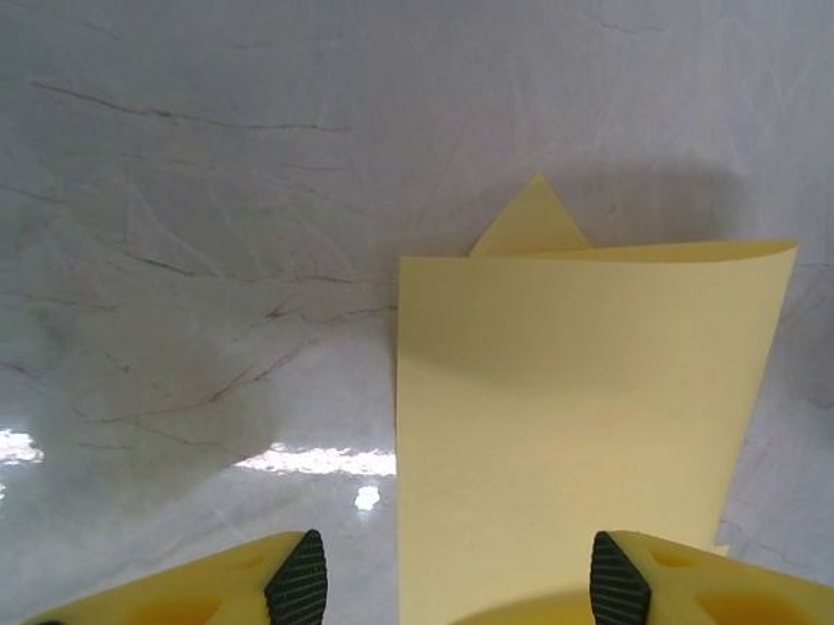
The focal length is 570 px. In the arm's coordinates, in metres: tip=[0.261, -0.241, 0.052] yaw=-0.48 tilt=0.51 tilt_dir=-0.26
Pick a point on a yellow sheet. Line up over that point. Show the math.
Yellow sheet: pixel (577, 387)
Where the gripper would land: (377, 462)
Gap right in the image: about 0.045 m
Gap up in the image: about 0.012 m
Image right, in the arm's axes = (cos(yaw), sin(yaw)) = (cos(-0.48), sin(-0.48)) = (0.887, -0.462)
Image up, in the arm's axes = (-sin(yaw), cos(yaw)) = (0.462, 0.887)
Move = gap right * image right + gap up * image up = 0.045 * (0.887, -0.462) + 0.012 * (0.462, 0.887) = (0.045, -0.010) m
Target = tip + move = (0.261, -0.241) + (0.045, -0.010) = (0.306, -0.251) m
Distance to move = sqrt(0.045^2 + (-0.010)^2) = 0.046 m
Lined up already (within 0.02 m)? 0.046 >= 0.02, so no
